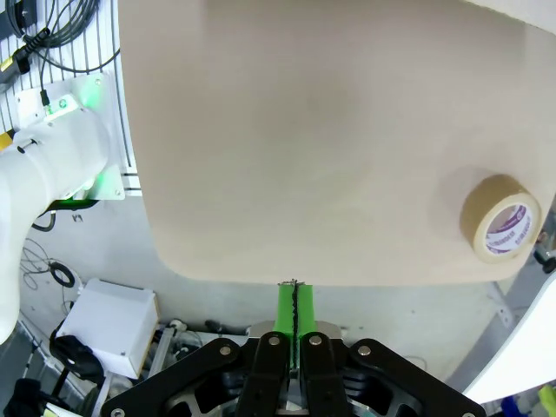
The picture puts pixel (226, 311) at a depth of 6.0 feet.
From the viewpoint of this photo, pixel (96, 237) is 5.2 feet away.
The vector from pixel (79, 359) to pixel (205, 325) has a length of 2.7 feet.
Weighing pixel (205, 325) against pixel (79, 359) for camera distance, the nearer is pixel (79, 359).
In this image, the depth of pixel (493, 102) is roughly 1.0 feet.
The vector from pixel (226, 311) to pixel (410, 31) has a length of 5.9 feet.
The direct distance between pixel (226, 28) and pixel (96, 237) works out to 5.5 feet.
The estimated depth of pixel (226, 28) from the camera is 0.9 feet.
